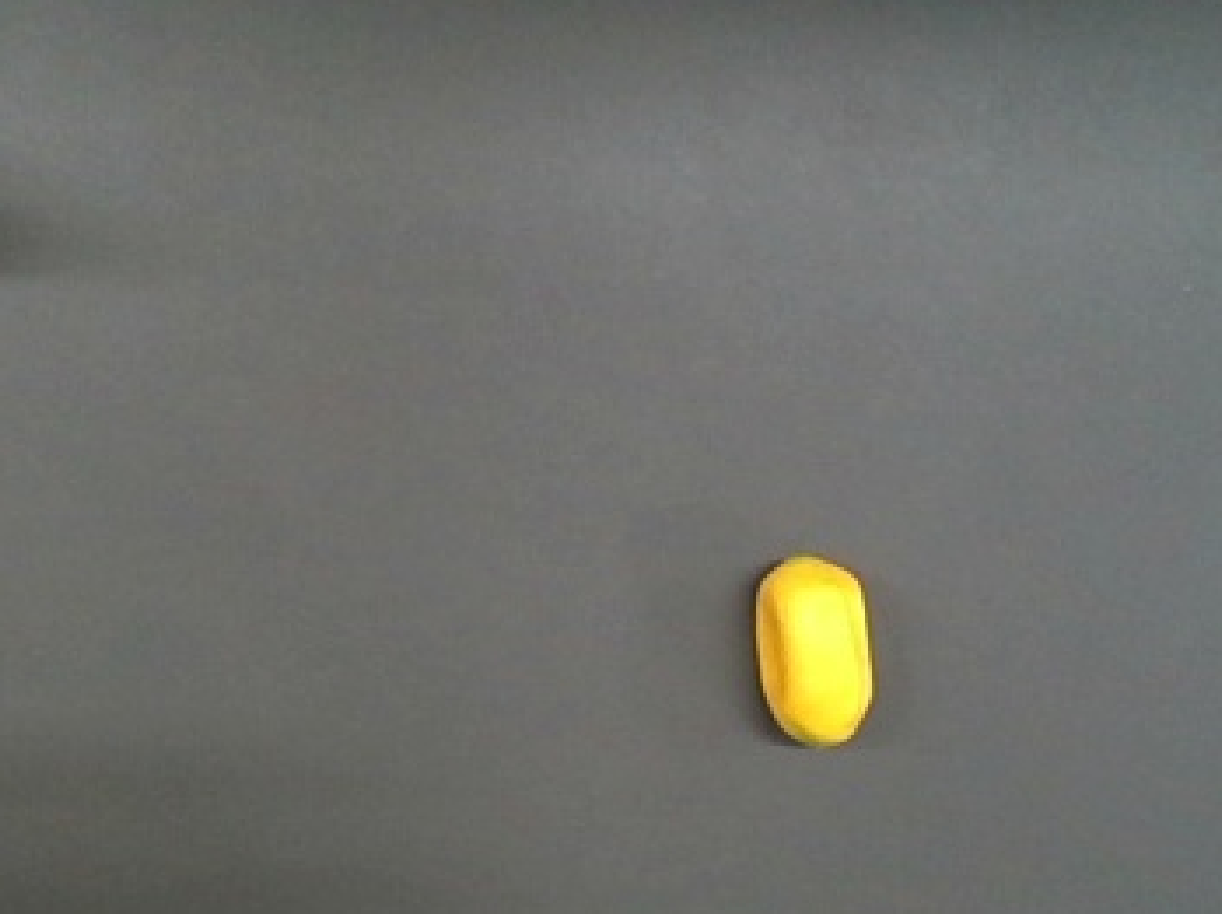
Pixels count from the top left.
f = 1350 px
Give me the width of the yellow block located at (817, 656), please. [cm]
4.6 centimetres
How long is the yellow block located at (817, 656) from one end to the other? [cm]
7.9 centimetres
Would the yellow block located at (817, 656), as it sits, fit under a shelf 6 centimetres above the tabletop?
yep
